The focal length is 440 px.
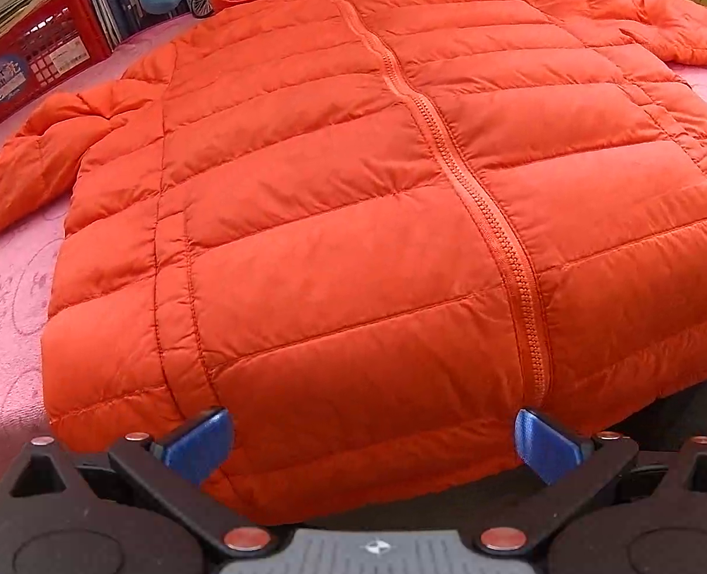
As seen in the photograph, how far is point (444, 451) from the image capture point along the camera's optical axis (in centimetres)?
19.2

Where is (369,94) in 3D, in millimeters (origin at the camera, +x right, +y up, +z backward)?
(8, 110, -233)

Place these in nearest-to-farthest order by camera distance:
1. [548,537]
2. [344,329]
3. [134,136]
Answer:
[548,537] < [344,329] < [134,136]

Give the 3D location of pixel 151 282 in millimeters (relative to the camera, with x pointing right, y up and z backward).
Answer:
(-98, 3, -195)

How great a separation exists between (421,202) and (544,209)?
0.184ft

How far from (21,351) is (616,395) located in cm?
34.0

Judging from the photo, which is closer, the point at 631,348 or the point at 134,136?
the point at 631,348

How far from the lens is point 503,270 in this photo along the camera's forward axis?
0.174m

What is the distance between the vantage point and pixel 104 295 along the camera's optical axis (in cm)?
19.8

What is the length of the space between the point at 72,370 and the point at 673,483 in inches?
9.01

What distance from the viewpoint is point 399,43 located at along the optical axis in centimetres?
28.0

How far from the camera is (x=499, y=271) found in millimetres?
173

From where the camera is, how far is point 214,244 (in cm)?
19.8

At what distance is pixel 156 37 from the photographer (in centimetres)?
48.8

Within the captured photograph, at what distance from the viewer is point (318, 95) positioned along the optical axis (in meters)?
0.238

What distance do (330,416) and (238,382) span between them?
4.0 centimetres

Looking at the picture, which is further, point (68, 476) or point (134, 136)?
point (134, 136)

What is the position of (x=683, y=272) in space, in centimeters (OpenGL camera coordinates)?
(15.9, 0.9, -16.7)

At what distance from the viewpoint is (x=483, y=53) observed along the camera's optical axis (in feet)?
0.845

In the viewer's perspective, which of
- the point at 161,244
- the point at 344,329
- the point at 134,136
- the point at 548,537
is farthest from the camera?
the point at 134,136

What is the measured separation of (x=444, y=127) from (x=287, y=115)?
0.087m

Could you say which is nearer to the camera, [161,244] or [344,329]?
[344,329]

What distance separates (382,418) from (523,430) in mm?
69
